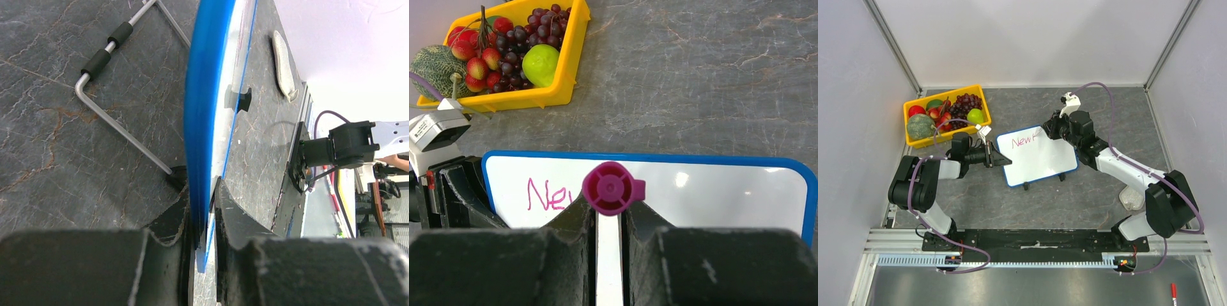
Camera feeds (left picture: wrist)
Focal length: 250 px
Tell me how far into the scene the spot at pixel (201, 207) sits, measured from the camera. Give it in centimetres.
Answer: 9.2
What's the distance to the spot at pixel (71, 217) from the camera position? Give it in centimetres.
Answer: 15.8
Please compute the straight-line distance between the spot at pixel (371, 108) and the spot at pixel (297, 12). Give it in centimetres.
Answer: 39.4
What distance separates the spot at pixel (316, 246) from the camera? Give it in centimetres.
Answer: 3.4
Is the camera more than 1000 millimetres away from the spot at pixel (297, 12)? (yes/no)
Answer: no
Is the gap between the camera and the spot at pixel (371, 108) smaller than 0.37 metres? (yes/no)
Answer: no
